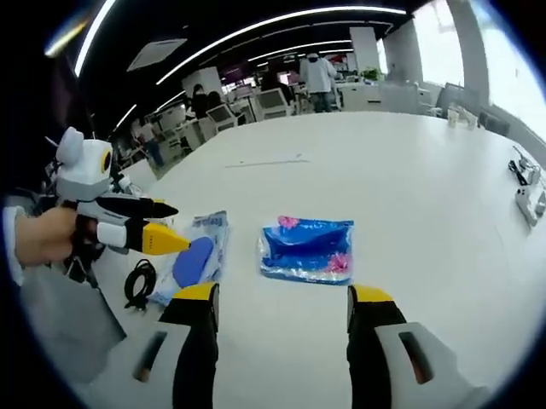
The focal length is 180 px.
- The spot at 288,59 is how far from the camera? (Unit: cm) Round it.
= 235
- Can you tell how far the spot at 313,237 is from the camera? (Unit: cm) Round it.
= 24
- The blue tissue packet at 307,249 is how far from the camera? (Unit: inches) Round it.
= 10
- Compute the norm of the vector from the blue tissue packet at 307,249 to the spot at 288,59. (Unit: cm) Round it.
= 338
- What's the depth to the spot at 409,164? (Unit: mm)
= 363
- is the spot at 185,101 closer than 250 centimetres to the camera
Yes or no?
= no
